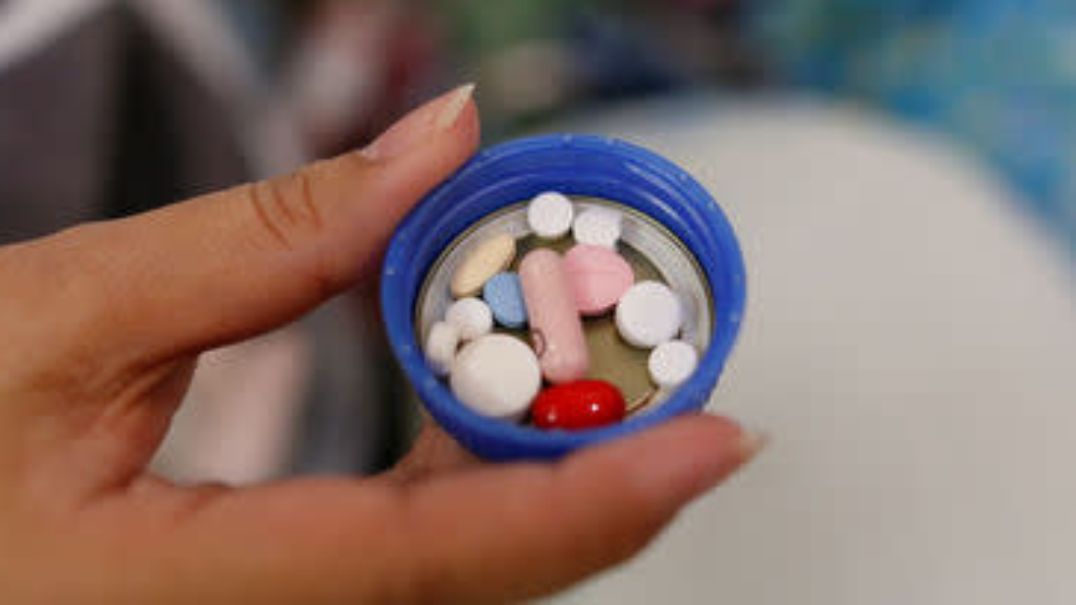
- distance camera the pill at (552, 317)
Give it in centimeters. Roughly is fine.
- 25cm
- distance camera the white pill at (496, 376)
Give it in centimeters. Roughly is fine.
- 25cm
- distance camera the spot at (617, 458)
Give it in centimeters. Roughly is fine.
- 22cm
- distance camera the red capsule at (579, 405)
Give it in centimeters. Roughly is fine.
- 25cm
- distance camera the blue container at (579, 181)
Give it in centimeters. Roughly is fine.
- 26cm
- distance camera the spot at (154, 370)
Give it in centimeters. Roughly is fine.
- 25cm
